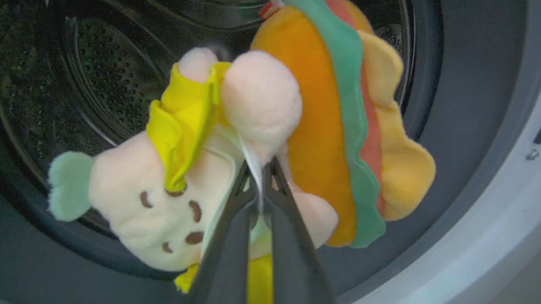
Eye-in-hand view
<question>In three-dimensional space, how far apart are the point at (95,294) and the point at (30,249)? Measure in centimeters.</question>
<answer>5.1 cm</answer>
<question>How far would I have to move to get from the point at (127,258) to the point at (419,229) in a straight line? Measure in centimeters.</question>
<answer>24.5 cm</answer>
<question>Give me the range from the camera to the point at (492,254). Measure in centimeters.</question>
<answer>19.8 cm</answer>
